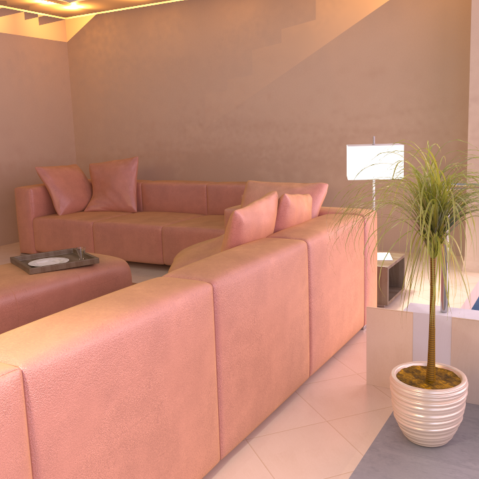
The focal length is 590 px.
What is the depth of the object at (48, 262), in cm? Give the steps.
Endpoints: (27, 264), (68, 258)
Physical span: about 25.5 cm
Apparent span = sqrt((68 - 27)^2 + (264 - 258)^2) = 41 px
Distance from the camera = focal length * physical span / apparent span = 590 * 25.5 / 41 = 367.0 cm
